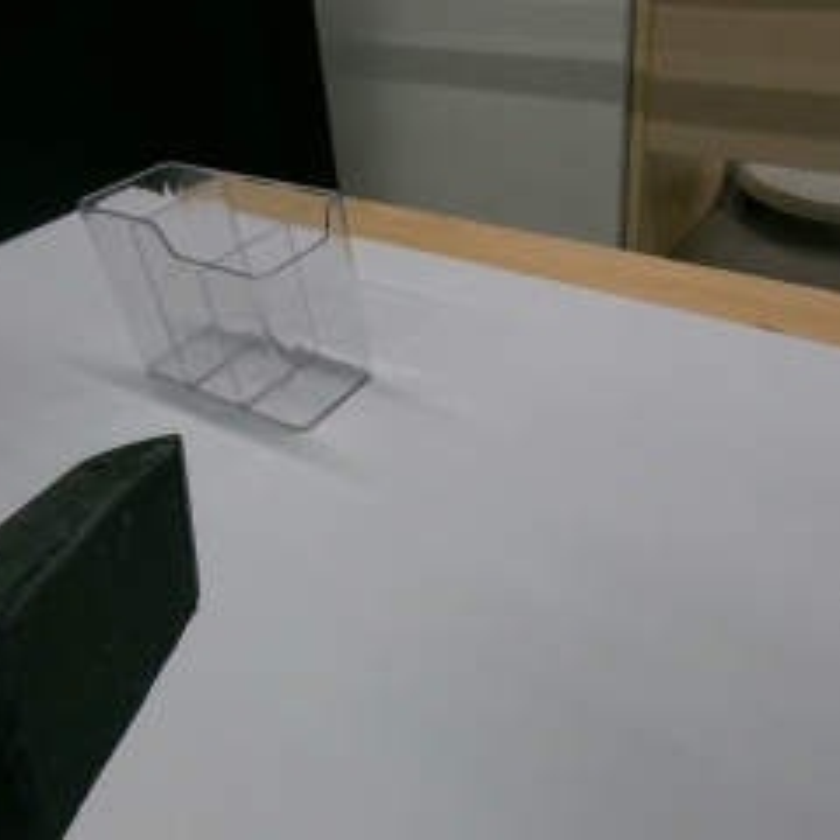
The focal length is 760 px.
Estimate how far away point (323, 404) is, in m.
0.378
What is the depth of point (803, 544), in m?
0.291
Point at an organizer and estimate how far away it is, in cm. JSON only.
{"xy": [229, 299], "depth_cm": 34.0}
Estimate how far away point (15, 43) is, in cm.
109.2
